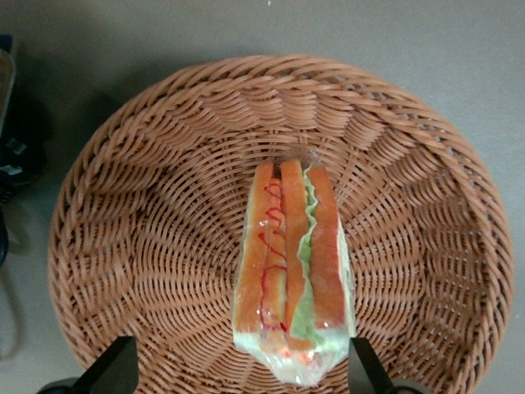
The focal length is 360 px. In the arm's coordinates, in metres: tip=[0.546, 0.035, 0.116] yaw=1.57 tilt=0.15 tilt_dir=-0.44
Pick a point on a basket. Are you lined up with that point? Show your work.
Basket: at (113, 233)
Spot straight below the gripper: (245, 343)
Offset right in the image ~ -0.105 m
Offset up in the image ~ 0.022 m
Image right, in the arm's axes = (cos(yaw), sin(yaw)) = (cos(1.57), sin(1.57)) = (0.001, 1.000)
Image up, in the arm's axes = (-sin(yaw), cos(yaw)) = (-1.000, 0.001)
Move = offset right * image right + offset up * image up = -0.105 * (0.001, 1.000) + 0.022 * (-1.000, 0.001) = (-0.022, -0.105) m
Target = tip + move = (0.546, 0.035) + (-0.022, -0.105) = (0.524, -0.070) m
Distance to move = sqrt((-0.022)**2 + (-0.105)**2) = 0.107 m
Lined up (within 0.02 m)? 0.107 >= 0.02, so no
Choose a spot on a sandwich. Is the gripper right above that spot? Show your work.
Sandwich: at (293, 269)
Spot straight below the gripper: (245, 343)
Offset right in the image ~ 0.021 m
Offset up in the image ~ 0.033 m
Image right, in the arm's axes = (cos(yaw), sin(yaw)) = (cos(1.57), sin(1.57)) = (0.001, 1.000)
Image up, in the arm's axes = (-sin(yaw), cos(yaw)) = (-1.000, 0.001)
Move = offset right * image right + offset up * image up = 0.021 * (0.001, 1.000) + 0.033 * (-1.000, 0.001) = (-0.033, 0.021) m
Target = tip + move = (0.546, 0.035) + (-0.033, 0.021) = (0.513, 0.056) m
Distance to move = sqrt((-0.033)**2 + 0.021**2) = 0.039 m
Lined up (within 0.02 m)? 0.039 >= 0.02, so no
